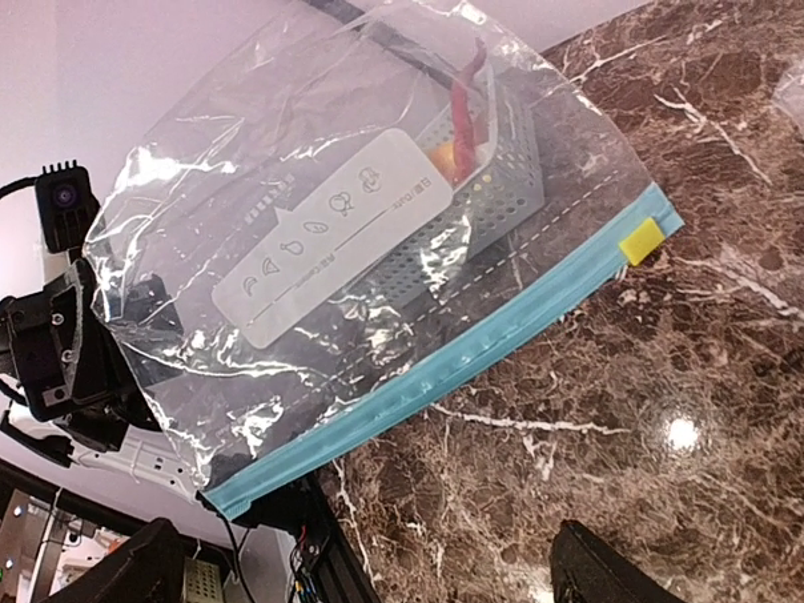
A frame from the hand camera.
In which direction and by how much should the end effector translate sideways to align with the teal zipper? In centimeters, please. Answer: right by 1.3
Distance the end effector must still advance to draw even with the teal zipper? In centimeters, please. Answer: 5.1
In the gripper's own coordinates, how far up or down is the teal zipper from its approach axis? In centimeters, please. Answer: up by 0.8
